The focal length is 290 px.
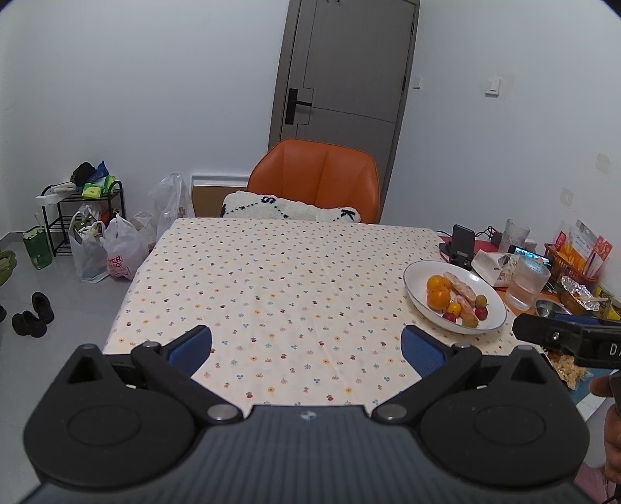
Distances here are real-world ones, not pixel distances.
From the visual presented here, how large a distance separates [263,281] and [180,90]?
5.270ft

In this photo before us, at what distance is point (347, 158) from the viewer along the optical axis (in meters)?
0.986

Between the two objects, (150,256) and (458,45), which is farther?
(458,45)

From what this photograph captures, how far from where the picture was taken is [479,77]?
1.022 meters

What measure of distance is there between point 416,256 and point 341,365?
393 mm

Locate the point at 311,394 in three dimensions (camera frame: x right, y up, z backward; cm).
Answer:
(0.4, -15.1, -29.7)

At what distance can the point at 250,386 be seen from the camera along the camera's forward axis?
29.5 centimetres

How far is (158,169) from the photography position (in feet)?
5.418

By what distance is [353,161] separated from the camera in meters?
0.975

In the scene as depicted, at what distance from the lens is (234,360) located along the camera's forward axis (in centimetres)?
32.3

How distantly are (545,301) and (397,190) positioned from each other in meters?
1.544

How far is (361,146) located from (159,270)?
5.631ft

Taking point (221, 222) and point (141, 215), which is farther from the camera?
point (141, 215)

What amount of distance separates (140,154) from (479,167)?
1.962m

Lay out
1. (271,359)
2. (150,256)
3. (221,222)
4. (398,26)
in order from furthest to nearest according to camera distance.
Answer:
(398,26), (221,222), (150,256), (271,359)

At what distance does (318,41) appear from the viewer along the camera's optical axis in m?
1.429

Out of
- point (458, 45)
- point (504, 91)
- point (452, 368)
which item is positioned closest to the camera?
point (452, 368)

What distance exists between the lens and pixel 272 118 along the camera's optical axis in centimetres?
164.4

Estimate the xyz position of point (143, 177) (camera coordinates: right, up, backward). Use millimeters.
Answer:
(-1105, 542, -1648)

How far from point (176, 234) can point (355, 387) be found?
18.64 inches

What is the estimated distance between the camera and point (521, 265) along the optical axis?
0.486 meters

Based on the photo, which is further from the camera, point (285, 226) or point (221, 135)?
point (221, 135)

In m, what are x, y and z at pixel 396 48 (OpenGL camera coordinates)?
(0.600, 1.435, -1.513)
